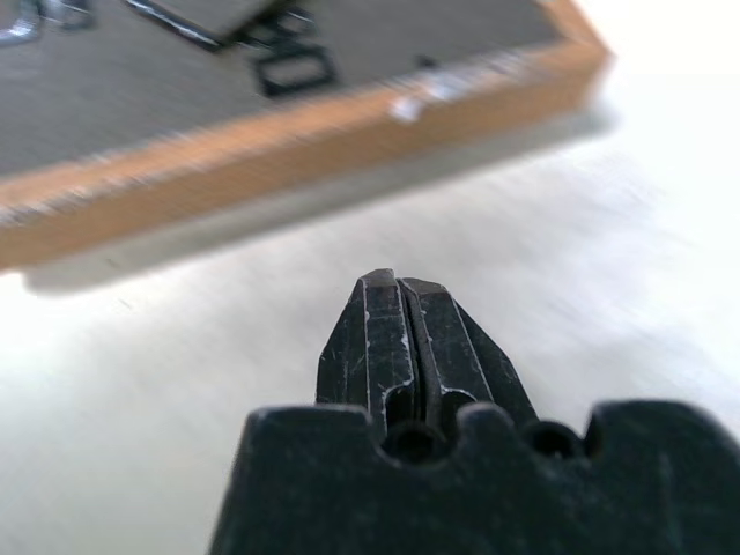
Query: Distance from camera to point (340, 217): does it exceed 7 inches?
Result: No.
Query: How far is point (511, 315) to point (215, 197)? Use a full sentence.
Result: Point (511, 315) and point (215, 197) are 3.5 inches apart.
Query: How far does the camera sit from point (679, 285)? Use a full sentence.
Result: Point (679, 285) is at a depth of 5.1 inches.
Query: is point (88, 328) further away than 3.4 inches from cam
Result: Yes.
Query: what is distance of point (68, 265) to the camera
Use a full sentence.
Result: The distance from the camera to point (68, 265) comes out to 5.1 inches.
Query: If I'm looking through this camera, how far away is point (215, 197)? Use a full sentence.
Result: The estimated depth of point (215, 197) from the camera is 5.1 inches.
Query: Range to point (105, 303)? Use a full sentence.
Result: The distance between the lens and point (105, 303) is 4.9 inches.
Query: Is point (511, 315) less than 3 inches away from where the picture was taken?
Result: No.
